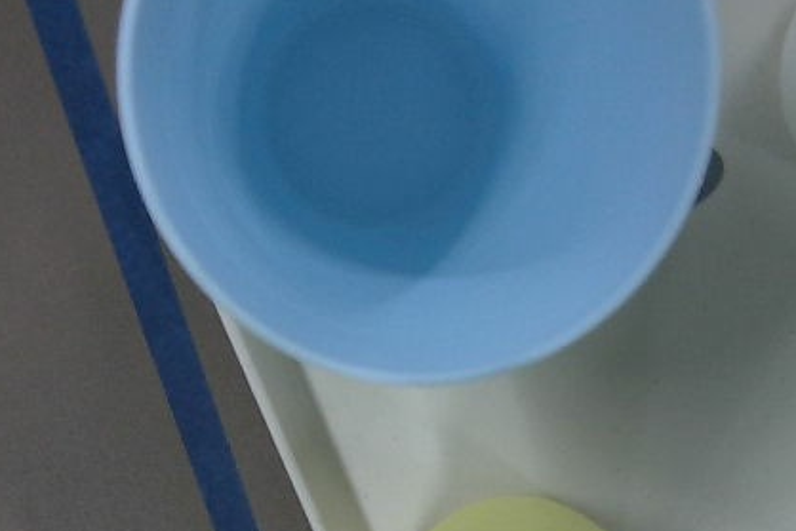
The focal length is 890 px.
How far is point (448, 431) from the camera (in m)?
0.207
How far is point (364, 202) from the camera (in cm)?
19.2
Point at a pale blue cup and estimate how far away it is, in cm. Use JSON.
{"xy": [417, 113], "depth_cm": 19.0}
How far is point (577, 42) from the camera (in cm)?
14.5
